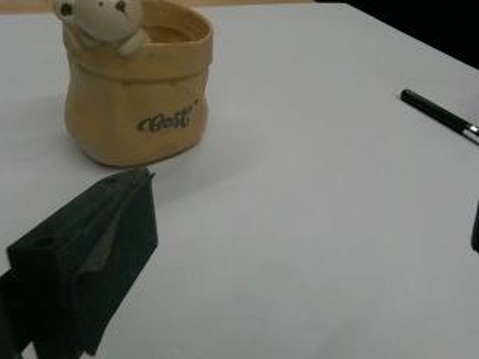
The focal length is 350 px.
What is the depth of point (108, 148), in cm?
19.3
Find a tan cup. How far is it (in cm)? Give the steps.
Pixel: (135, 100)
Edges: (69, 83), (205, 83)
Span in the image = 205 - 69 = 136 px
Real span: about 7.3 cm
Distance = focal length * real span / span in the image = 350 * 7.3 / 136 = 18.8 cm
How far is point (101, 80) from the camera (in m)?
0.17
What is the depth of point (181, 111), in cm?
20.4
